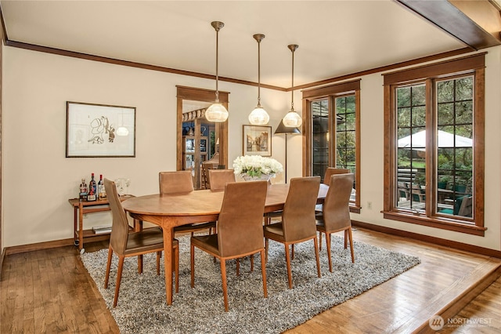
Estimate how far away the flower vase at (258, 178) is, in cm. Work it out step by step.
Edges: (242, 177), (273, 176)
Actual span ≈ 34.4 cm
Span in the image = √((273 − 242)² + (177 − 176)²) = 31 px
Focal length ≈ 320 px
Distance from the camera = focal length × actual span / span in the image = 320 × 34.4 / 31 = 355.1 cm
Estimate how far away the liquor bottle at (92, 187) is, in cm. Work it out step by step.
Edges: (93, 173), (89, 201)
Actual span ≈ 34.9 cm
Span in the image = √((93 − 89)² + (201 − 173)²) = 28 px
Distance from the camera = focal length × actual span / span in the image = 320 × 34.9 / 28 = 398.9 cm
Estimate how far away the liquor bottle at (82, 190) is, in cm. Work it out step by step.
Edges: (83, 178), (83, 200)
Actual span ≈ 27.1 cm
Span in the image = 200 − 178 = 22 px
Distance from the camera = focal length × actual span / span in the image = 320 × 27.1 / 22 = 394.2 cm
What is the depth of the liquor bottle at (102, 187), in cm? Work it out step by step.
Edges: (100, 174), (102, 198)
Actual span ≈ 29.6 cm
Span in the image = √((102 − 100)² + (198 − 174)²) = 24 px
Distance from the camera = focal length × actual span / span in the image = 320 × 29.6 / 24 = 394.7 cm
